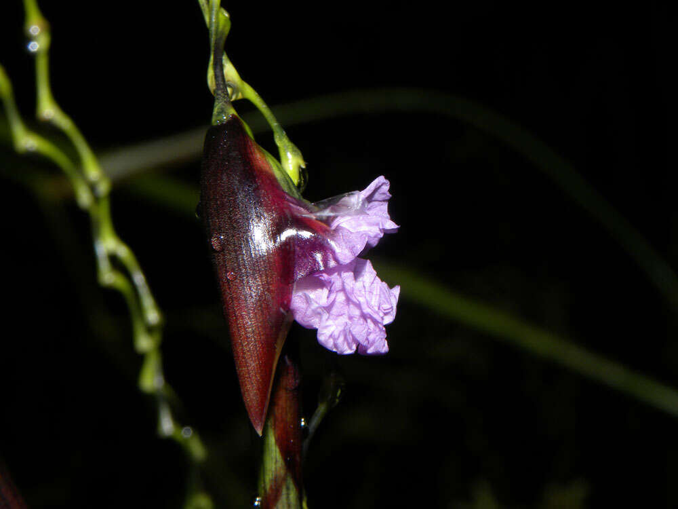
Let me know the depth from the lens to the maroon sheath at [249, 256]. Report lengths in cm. 9.8 cm.
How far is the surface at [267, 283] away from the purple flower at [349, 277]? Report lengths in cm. That's roughly 0.8 cm.
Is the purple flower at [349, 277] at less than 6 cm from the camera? nope
